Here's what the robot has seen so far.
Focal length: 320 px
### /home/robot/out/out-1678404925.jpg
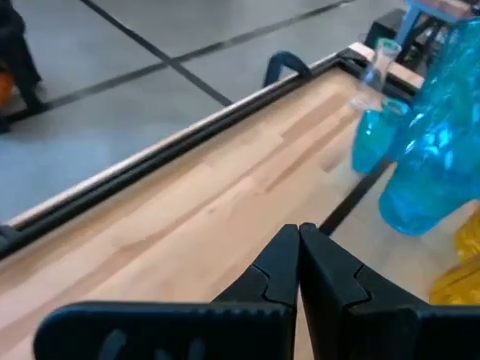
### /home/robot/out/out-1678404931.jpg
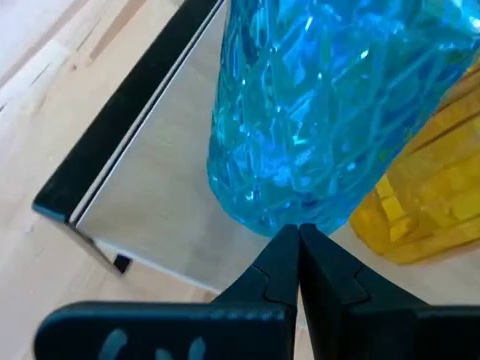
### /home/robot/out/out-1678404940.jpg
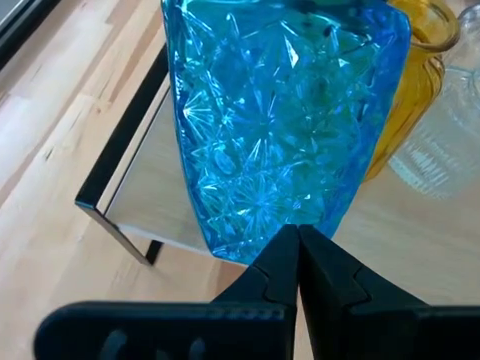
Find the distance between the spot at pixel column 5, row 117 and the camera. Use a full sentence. The spot at pixel column 5, row 117 is at a depth of 38.9 cm.
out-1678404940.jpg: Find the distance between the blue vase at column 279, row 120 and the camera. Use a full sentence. Seen from the camera, the blue vase at column 279, row 120 lies at a depth of 9.9 cm.
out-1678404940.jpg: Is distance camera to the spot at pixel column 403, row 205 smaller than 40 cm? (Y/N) Y
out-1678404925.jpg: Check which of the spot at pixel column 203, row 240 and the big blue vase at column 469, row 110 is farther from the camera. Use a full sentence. Between the spot at pixel column 203, row 240 and the big blue vase at column 469, row 110, the object deeper in the scene is the spot at pixel column 203, row 240.
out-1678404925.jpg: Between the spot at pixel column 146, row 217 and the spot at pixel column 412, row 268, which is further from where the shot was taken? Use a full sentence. Seen from the camera, of the spot at pixel column 412, row 268 and the spot at pixel column 146, row 217 the further one is the spot at pixel column 146, row 217.
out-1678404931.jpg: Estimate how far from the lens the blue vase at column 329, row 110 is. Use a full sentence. Seen from the camera, the blue vase at column 329, row 110 lies at a depth of 7.5 cm.
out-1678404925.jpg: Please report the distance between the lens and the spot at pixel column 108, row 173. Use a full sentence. The distance from the camera to the spot at pixel column 108, row 173 is 46.1 cm.
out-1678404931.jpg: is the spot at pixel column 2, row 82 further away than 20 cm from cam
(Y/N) Y
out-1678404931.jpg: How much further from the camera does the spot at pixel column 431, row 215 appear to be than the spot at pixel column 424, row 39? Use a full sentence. The front-to-back separation from the spot at pixel column 424, row 39 back to the spot at pixel column 431, row 215 is 5.5 cm.
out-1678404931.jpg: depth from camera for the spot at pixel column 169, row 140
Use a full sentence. Along the camera's viewing axis, the spot at pixel column 169, row 140 is 15.1 cm out.
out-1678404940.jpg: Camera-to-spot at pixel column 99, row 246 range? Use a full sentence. The spot at pixel column 99, row 246 has a depth from the camera of 33.6 cm.
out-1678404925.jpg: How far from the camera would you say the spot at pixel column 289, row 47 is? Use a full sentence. The z-distance from the camera to the spot at pixel column 289, row 47 is 270.9 cm.
